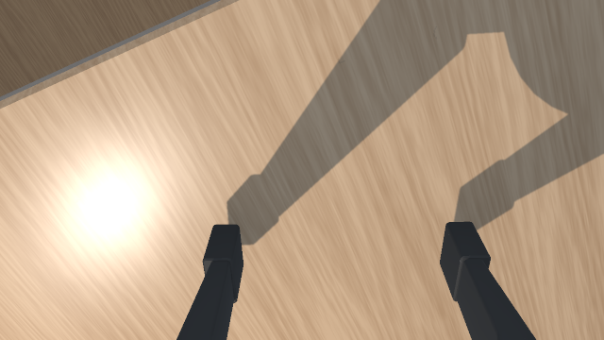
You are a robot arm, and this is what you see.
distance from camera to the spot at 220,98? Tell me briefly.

Measured from the camera, the spot at 220,98 is 14.7 cm away.

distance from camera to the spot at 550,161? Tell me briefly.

Measured from the camera, the spot at 550,161 is 16.1 cm away.

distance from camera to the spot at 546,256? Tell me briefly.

Measured from the camera, the spot at 546,256 is 17.9 cm away.

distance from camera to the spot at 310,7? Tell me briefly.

Measured from the camera, the spot at 310,7 is 13.5 cm away.

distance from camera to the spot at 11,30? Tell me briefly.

Measured from the camera, the spot at 11,30 is 98.8 cm away.

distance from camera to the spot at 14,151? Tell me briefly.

Measured from the camera, the spot at 14,151 is 15.2 cm away.

